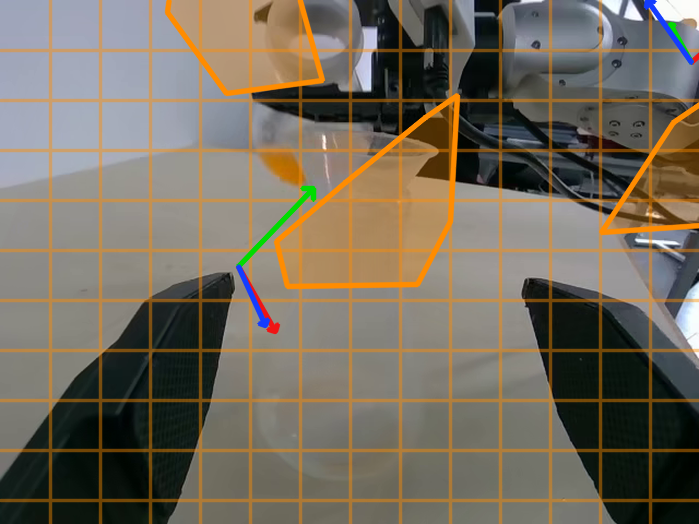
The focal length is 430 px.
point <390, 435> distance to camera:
22.5 cm
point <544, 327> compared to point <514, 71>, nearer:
Point <544, 327>
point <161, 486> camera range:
6.4 cm
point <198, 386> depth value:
7.6 cm
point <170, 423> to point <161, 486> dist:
0.9 cm
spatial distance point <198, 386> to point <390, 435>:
17.1 cm
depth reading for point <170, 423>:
6.6 cm
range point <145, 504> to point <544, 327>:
8.0 cm
